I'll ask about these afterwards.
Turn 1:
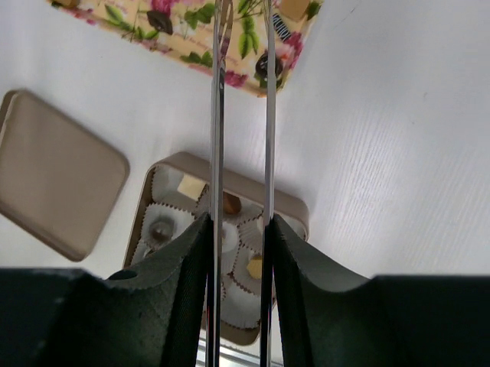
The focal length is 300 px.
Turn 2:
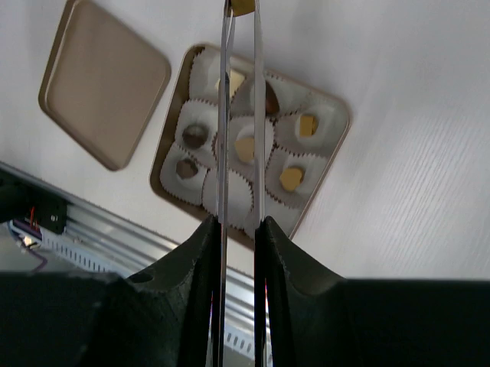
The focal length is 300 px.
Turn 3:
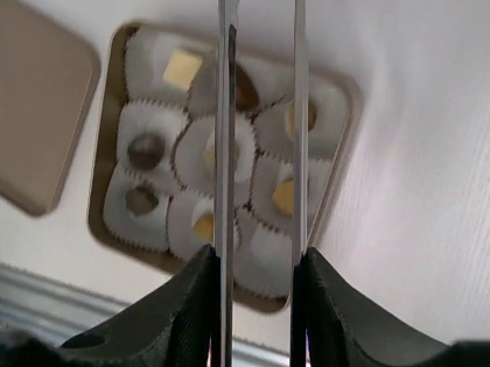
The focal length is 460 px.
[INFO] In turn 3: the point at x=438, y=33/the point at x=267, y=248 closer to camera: The point at x=438, y=33.
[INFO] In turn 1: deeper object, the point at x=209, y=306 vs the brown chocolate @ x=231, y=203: The brown chocolate @ x=231, y=203.
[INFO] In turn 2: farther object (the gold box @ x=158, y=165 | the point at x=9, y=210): The point at x=9, y=210.
